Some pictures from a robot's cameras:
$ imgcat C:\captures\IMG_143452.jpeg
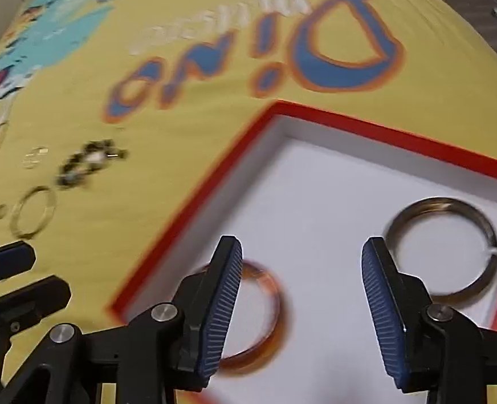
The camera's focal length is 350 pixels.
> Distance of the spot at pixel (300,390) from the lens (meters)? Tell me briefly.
Depth: 0.180 m.
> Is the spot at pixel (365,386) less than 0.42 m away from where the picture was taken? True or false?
true
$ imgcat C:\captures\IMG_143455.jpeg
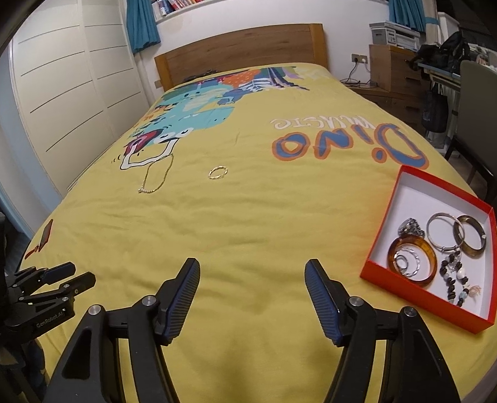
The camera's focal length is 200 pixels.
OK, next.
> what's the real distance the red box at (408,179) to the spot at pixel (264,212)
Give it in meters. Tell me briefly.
0.249 m or so.
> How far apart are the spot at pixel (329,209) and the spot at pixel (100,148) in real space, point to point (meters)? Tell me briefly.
Approximately 1.601 m.
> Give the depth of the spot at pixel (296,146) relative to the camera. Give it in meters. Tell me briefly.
It's about 0.395 m away.
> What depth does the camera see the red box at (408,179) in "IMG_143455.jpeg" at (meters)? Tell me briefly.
About 0.247 m.
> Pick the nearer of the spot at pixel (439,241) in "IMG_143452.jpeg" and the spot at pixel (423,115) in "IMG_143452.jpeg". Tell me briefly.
The closer one is the spot at pixel (439,241) in "IMG_143452.jpeg".
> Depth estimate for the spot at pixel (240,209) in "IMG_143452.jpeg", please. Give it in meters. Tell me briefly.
It's roughly 0.266 m from the lens.
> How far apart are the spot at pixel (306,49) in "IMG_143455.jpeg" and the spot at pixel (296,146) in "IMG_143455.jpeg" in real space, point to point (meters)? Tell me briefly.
It's about 1.529 m.
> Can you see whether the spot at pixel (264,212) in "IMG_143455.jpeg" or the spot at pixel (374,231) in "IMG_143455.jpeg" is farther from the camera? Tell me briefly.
The spot at pixel (264,212) in "IMG_143455.jpeg" sits farther back.
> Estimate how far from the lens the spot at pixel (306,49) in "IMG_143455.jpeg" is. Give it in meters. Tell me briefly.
Maybe 1.271 m.
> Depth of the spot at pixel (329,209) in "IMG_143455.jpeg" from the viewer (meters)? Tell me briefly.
0.258 m, roughly.
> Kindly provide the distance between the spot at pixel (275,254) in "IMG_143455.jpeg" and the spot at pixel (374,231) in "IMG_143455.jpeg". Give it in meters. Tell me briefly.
0.132 m
